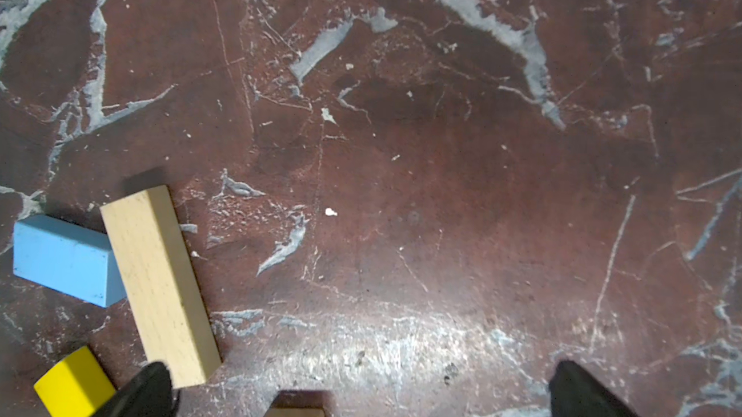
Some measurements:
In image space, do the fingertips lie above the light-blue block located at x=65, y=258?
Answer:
no
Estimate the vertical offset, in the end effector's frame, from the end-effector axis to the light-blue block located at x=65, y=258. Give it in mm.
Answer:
down 40 mm
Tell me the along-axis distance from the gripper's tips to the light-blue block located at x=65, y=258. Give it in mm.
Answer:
~89 mm
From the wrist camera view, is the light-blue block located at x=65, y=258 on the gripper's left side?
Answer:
yes
